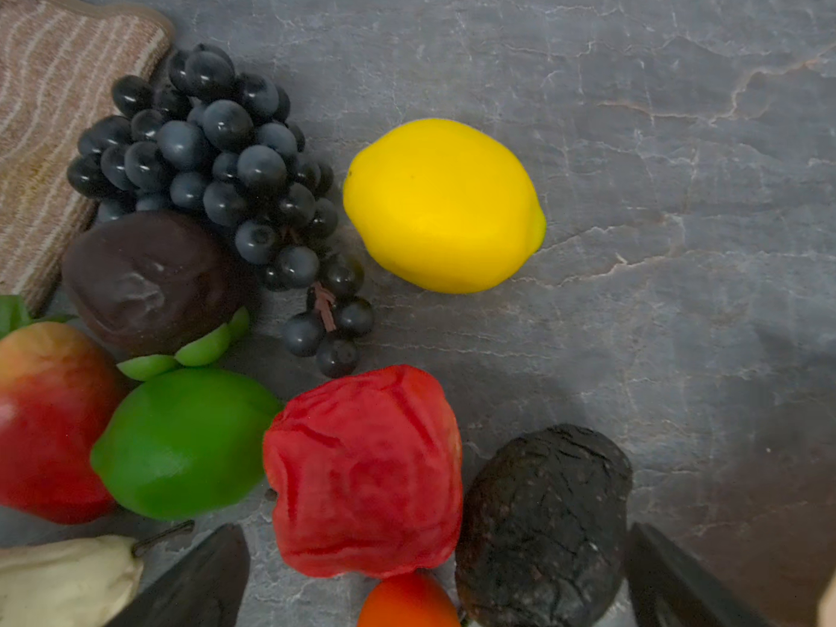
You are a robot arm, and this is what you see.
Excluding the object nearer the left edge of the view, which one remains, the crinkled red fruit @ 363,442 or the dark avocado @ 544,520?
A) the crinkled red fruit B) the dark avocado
B)

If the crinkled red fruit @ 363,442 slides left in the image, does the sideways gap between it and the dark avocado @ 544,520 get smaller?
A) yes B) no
B)

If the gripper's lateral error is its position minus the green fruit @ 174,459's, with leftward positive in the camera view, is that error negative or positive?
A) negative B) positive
A)

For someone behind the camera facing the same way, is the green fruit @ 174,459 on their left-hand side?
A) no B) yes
B)

